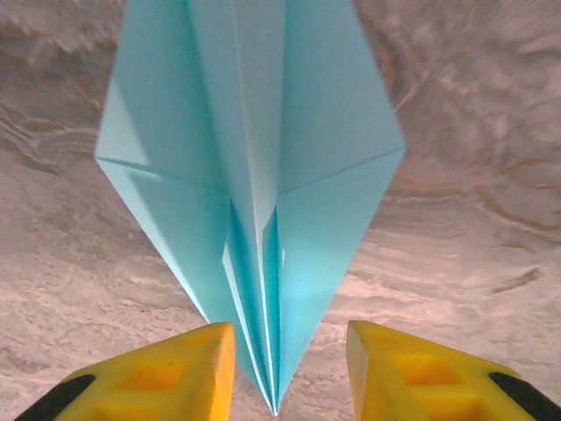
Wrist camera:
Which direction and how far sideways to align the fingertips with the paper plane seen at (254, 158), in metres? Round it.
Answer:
0.01 to the left
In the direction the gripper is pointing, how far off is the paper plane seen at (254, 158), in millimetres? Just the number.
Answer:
37
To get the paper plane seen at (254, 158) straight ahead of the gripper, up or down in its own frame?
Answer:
up
